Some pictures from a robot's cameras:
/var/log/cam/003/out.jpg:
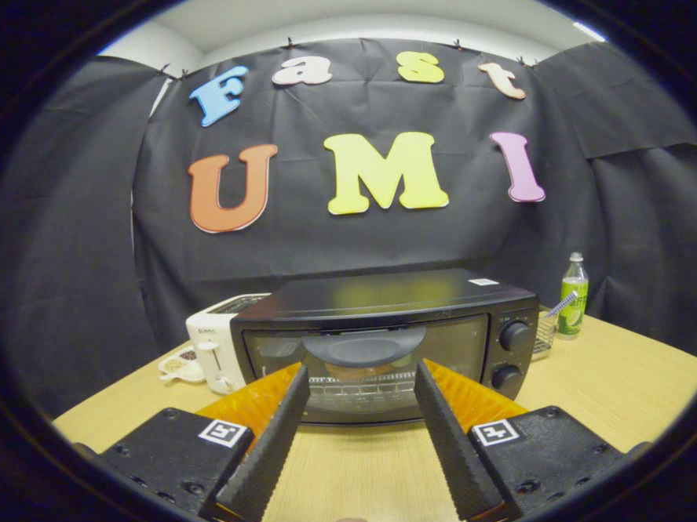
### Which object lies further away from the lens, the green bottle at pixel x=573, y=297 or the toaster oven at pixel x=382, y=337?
the green bottle

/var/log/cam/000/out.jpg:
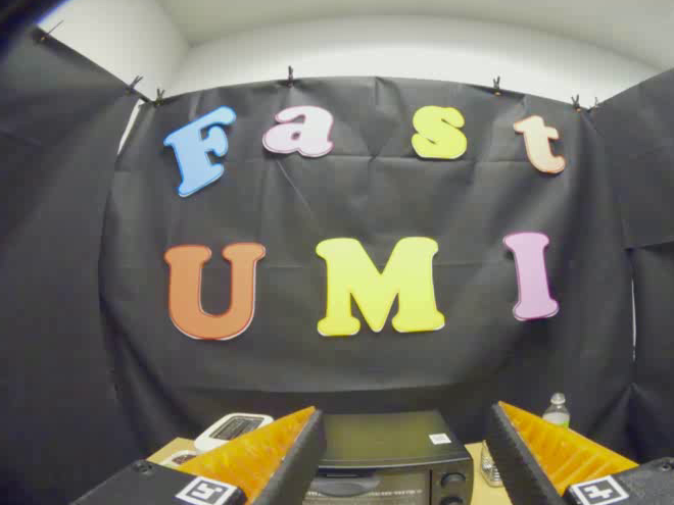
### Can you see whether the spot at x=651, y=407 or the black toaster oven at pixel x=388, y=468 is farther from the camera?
the spot at x=651, y=407

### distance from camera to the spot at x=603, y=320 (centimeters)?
75.5 centimetres

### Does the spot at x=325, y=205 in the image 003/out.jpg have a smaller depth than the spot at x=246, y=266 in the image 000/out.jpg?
yes

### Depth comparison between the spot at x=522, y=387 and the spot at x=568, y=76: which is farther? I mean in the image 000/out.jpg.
the spot at x=568, y=76

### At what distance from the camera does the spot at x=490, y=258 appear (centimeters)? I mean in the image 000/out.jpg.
87.3 centimetres

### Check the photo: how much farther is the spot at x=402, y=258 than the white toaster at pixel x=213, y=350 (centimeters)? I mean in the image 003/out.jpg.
33.6 centimetres

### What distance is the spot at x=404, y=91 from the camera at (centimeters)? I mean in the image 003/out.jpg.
67.0 centimetres

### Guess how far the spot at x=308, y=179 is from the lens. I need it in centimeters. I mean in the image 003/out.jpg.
65.5 centimetres

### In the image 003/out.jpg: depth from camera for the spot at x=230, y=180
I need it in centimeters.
65.6 centimetres

